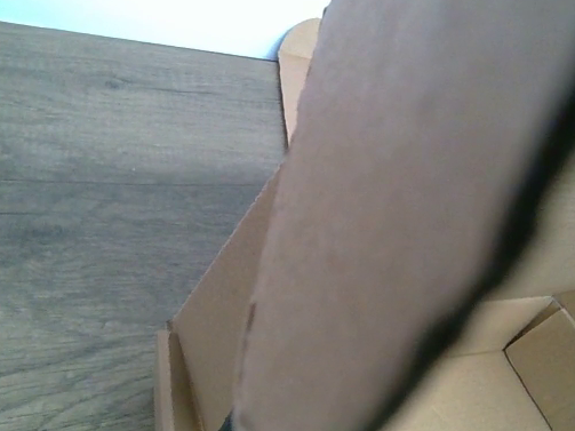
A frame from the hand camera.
Prompt: Determine the distance from the spot at column 45, row 94 to the spot at column 28, row 328. In m, please. Number only.
Response: 0.230

Prompt: Estimate depth: the spot at column 58, row 161. In m, please. Number only.
Response: 0.340

Prompt: How far is the spot at column 58, row 161 from the spot at column 62, row 354, in m? Number only.
Response: 0.161

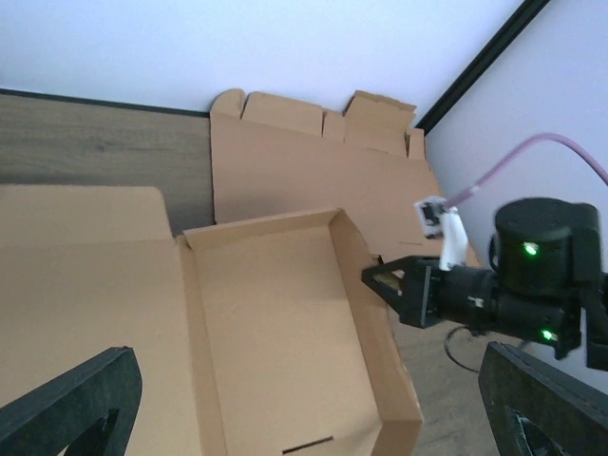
Prompt: Determine the distance from the spot at column 514, row 267 to the spot at column 136, row 168. In m, please. Number only.
Response: 0.521

Prompt: Estimate depth: the spot at column 172, row 141. In m, please. Number only.
Response: 0.628

Prompt: How far is the spot at column 61, row 73 from the spot at column 529, row 395, in m? Number only.
Response: 0.709

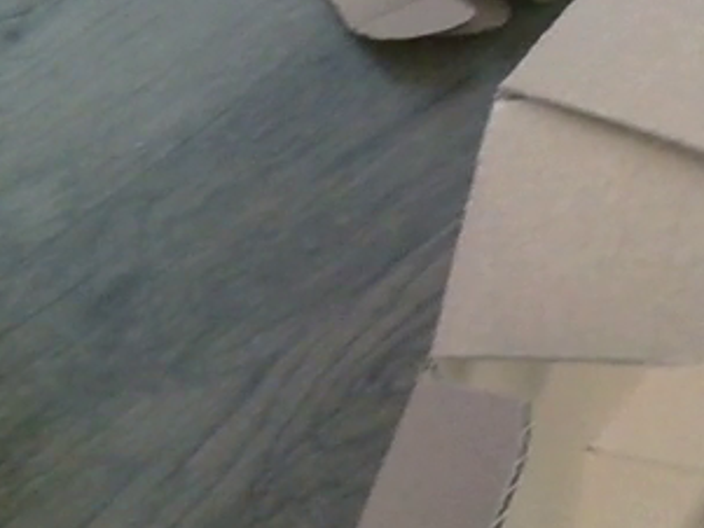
Prompt: Determine the distance from the spot at column 59, row 349 to the spot at column 335, row 484. In m, please. Number only.
Response: 0.161

Prompt: Estimate depth: the spot at column 214, row 372. In m, please. Number only.
Response: 0.452

Prompt: How far is the spot at column 92, row 484 from the spot at column 674, row 398, in m? Number only.
Response: 0.275

